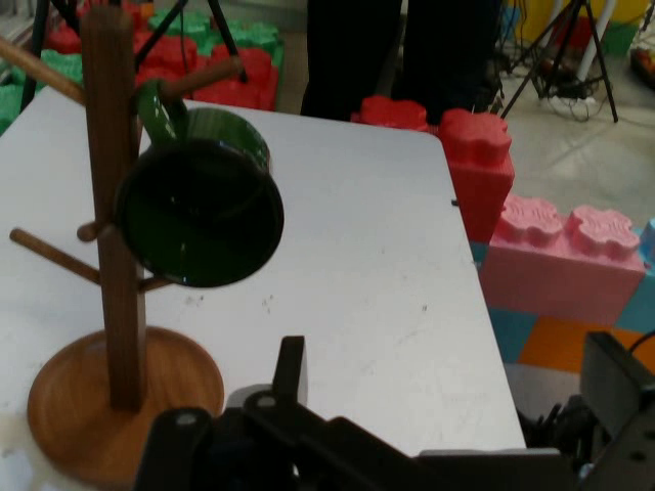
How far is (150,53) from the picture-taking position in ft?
3.845

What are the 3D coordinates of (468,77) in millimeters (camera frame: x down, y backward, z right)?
(-341, -1260, 284)

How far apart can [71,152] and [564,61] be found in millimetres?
2539

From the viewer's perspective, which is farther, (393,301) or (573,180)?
(573,180)

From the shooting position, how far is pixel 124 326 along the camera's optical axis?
42.7cm

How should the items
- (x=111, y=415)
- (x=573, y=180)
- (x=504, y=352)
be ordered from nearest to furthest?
(x=111, y=415)
(x=504, y=352)
(x=573, y=180)

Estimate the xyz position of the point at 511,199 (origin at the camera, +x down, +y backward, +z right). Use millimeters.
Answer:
(-90, -1235, 364)

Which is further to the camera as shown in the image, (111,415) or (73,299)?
(73,299)

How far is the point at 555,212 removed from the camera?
1231mm

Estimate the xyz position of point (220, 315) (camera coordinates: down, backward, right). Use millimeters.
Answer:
(68, -598, -104)

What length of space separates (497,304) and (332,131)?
581mm

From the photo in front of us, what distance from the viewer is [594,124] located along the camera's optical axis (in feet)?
8.270

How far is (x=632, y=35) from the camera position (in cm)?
316.5

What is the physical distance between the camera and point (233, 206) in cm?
41.1

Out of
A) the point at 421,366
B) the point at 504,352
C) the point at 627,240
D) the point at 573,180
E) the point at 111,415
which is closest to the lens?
the point at 111,415

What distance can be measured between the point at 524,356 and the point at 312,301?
2.949 feet

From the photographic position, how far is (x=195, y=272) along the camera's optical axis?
0.363 m

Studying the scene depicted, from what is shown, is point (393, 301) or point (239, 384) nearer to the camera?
point (239, 384)

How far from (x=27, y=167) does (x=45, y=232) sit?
0.134 metres

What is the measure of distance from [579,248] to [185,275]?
3.333 ft

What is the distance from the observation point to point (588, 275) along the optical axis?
121.4cm

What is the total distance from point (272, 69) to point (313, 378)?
2.750 feet

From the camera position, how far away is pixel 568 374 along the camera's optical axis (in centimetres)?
140.2
